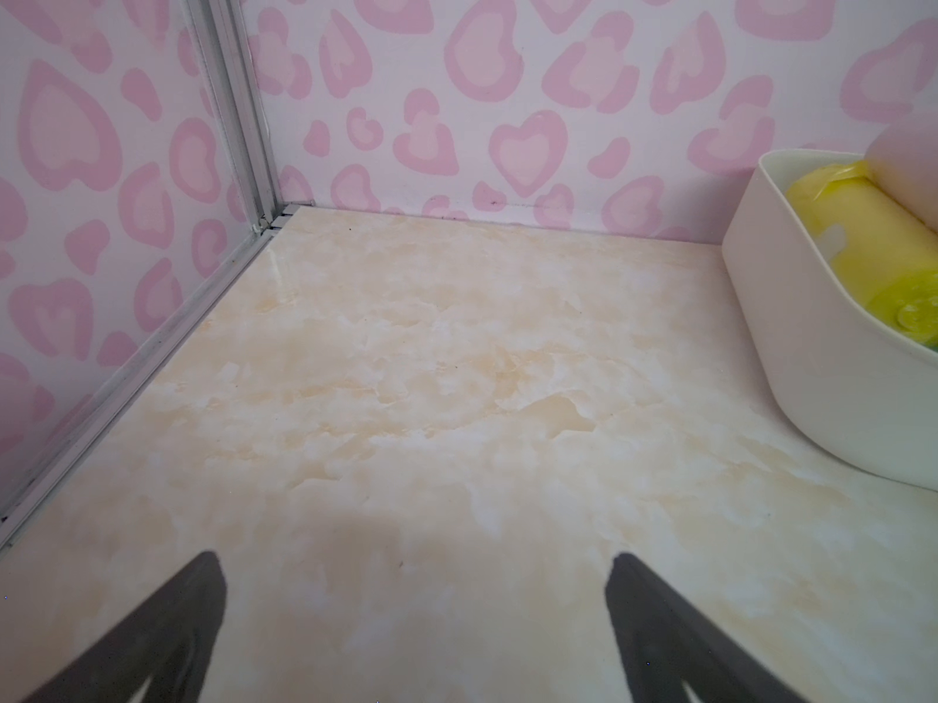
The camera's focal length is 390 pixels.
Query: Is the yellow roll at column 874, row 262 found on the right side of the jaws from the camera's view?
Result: Yes
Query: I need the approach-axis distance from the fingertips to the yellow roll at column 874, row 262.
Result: 0.143 meters
